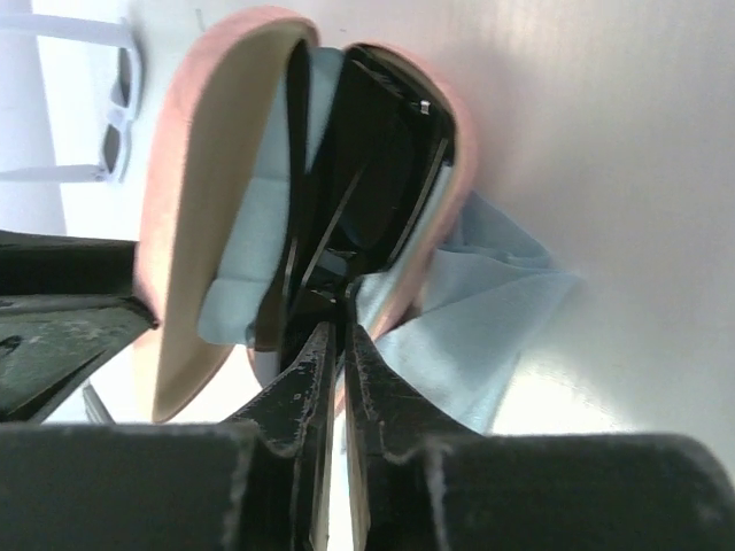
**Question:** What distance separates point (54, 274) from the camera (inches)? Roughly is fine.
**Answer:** Roughly 6 in.

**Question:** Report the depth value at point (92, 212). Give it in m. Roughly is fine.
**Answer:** Roughly 0.51 m.

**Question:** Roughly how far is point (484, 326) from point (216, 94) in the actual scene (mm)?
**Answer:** Roughly 91 mm.

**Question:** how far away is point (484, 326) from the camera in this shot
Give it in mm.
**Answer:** Roughly 139 mm.

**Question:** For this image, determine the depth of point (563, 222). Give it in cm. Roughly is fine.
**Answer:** Roughly 12 cm.

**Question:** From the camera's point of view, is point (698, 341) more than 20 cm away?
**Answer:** No.

